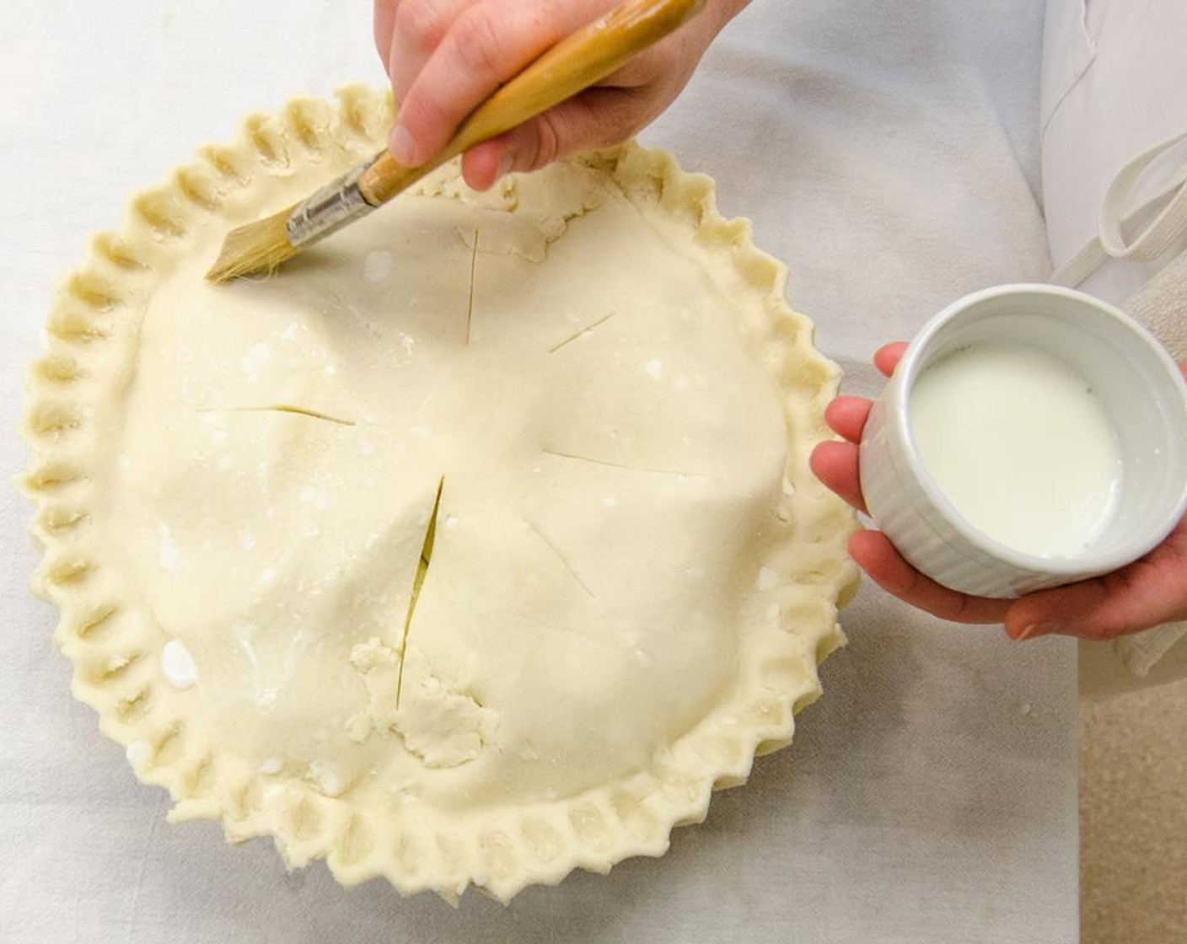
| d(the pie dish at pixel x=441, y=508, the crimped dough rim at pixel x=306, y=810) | 95mm |
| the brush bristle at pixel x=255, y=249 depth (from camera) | 452mm |
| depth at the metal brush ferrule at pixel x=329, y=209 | 431mm |
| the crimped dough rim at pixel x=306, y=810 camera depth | 431mm |
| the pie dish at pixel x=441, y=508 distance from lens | 444mm |
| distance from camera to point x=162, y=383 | 455mm |
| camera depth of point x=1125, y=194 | 493mm |
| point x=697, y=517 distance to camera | 449mm |
